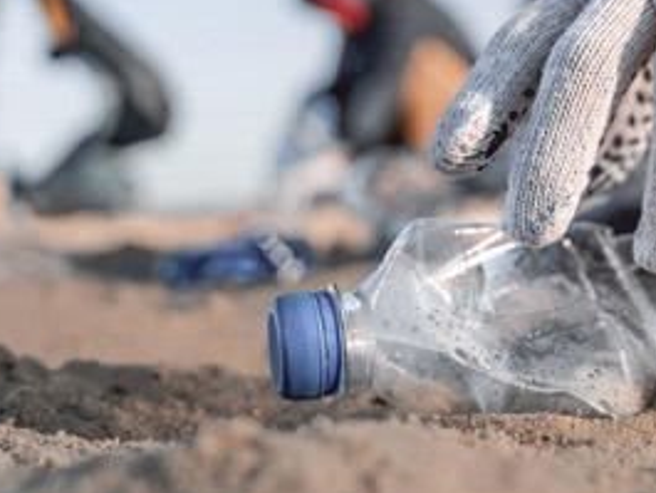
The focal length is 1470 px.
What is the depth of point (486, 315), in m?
0.48
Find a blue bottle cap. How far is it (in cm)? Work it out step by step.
Position in the image: (305, 345)
Opposite edges: (305, 291), (308, 400)
Size in the image = √((308 - 305)² + (400 - 291)²) = 109 px
Real size ≈ 2.9 cm
Depth = focal length × real size / size in the image = 1470 × 2.9 / 109 = 39.1 cm
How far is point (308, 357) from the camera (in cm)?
39.8
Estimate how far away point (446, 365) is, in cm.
45.8
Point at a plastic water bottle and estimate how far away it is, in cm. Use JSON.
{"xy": [545, 318], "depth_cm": 47.3}
